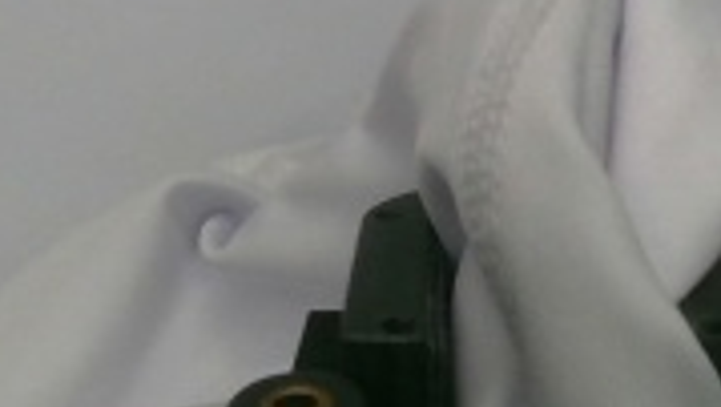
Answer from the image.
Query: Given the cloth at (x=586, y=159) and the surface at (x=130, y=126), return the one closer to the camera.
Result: the cloth at (x=586, y=159)
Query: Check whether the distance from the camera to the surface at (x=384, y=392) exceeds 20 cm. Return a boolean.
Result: false
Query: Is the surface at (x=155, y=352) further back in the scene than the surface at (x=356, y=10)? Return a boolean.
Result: false
